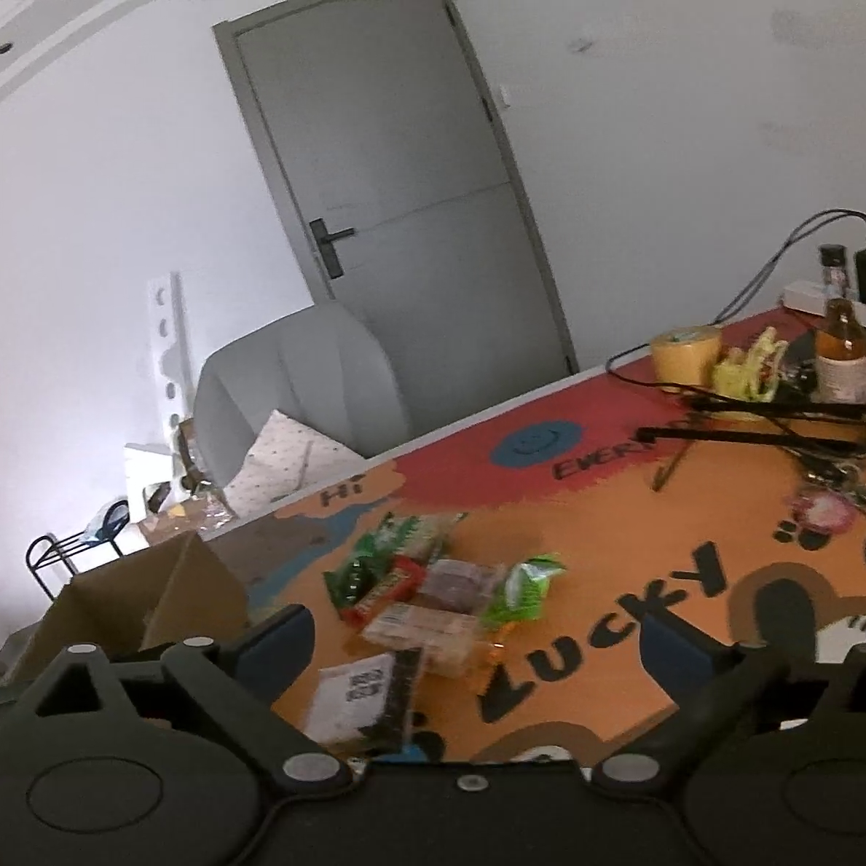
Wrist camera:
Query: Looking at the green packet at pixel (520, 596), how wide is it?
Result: 2.8 cm.
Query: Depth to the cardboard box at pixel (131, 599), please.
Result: 38.6 cm.
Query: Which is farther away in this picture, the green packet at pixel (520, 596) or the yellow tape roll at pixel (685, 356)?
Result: The yellow tape roll.
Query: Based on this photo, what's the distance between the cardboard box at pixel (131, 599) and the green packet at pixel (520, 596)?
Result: 32.5 cm.
